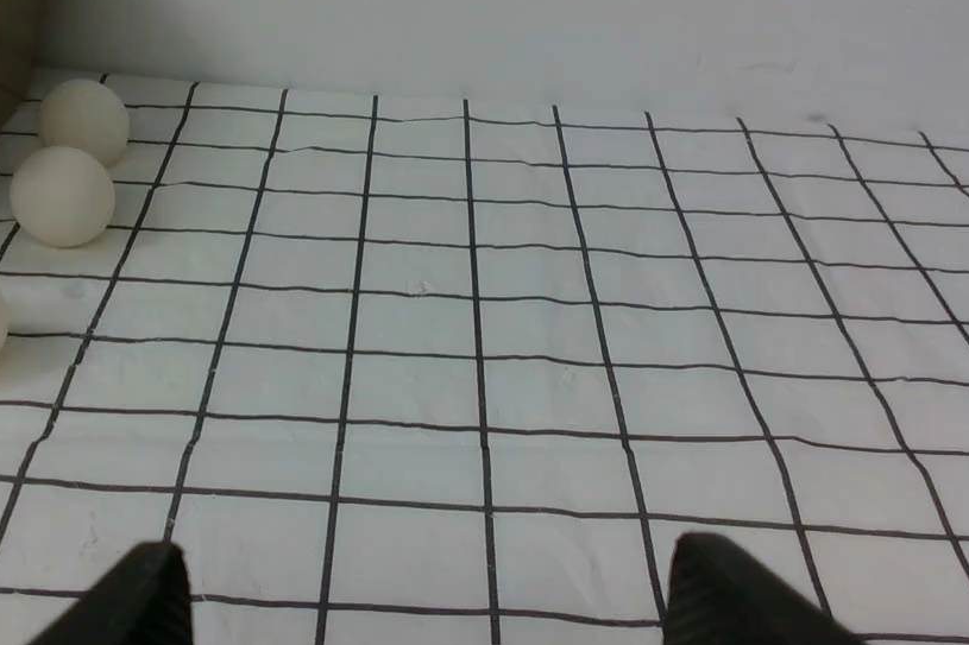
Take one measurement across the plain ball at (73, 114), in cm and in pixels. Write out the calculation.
True span: about 4.0 cm
Edges: (42, 103), (129, 134)
Span in pixels = sqrt((129 - 42)^2 + (134 - 103)^2) = 92 px
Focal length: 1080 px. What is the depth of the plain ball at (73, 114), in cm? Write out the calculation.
Distance from the camera = focal length * true span / span in pixels = 1080 * 4.0 / 92 = 47.0 cm
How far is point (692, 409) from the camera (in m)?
0.380
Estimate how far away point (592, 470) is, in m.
0.352
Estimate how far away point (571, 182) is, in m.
0.517
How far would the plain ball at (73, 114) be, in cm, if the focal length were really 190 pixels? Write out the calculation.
Distance from the camera = focal length * true span / span in pixels = 190 * 4.0 / 92 = 8.3 cm
